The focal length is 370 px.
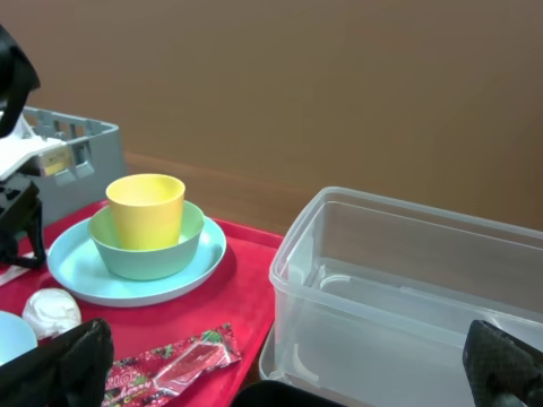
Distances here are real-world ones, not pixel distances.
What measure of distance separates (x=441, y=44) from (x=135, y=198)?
0.45m

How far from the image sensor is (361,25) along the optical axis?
52.0cm

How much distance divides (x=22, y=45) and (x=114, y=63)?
0.737 feet

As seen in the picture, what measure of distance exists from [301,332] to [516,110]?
444mm

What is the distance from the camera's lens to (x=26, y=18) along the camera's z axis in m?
0.72

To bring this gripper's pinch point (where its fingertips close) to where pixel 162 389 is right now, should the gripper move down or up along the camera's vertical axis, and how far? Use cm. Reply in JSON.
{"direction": "down", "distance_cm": 10.2}

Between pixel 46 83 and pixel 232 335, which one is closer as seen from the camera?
pixel 232 335

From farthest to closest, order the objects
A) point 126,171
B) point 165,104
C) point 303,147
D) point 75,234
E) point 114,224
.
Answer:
point 165,104
point 303,147
point 126,171
point 75,234
point 114,224

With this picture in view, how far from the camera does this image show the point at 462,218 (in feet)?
1.19

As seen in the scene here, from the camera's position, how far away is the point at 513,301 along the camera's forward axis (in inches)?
14.85

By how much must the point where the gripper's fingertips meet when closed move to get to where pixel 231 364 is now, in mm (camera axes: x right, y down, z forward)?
(-37, 97, 207)

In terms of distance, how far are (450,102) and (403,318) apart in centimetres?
40.5

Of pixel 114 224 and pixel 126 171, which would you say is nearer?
pixel 114 224

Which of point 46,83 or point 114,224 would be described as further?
point 46,83

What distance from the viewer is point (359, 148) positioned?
589 mm

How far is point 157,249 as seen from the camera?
355mm

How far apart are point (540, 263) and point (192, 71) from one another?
1.896 ft

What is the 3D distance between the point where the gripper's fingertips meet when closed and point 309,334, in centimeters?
19.3

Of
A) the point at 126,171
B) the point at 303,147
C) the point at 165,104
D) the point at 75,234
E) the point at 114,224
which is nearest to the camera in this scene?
the point at 114,224

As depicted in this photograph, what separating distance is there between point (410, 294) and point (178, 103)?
0.51m

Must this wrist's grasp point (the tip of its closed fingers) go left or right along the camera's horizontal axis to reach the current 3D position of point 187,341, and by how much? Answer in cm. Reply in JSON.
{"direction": "left", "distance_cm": 7.5}

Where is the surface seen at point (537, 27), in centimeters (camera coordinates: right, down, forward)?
(33.8, -22.3, 44.5)

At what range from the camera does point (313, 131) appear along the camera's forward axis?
606 millimetres

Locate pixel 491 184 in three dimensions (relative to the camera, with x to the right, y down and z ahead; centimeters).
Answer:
(33.5, -2.8, 53.9)

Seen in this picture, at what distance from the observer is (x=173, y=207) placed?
366 millimetres

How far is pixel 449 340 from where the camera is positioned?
0.708 feet

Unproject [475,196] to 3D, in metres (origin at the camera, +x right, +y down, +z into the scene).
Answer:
(0.318, -0.011, 0.553)
